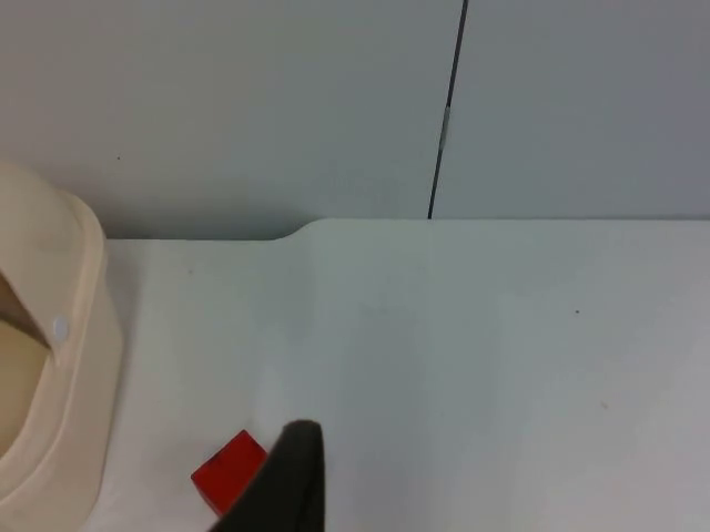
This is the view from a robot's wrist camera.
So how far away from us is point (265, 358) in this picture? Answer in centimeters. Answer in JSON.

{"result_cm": 59.6}

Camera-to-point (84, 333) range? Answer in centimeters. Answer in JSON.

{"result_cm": 45.6}

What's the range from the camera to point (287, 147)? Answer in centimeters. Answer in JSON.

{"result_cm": 61.3}

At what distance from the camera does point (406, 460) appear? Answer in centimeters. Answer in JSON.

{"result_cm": 54.1}

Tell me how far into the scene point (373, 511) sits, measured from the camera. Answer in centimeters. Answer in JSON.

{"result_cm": 51.6}

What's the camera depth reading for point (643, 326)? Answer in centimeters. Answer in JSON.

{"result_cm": 62.4}

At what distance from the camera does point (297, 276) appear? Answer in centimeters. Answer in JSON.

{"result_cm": 65.3}

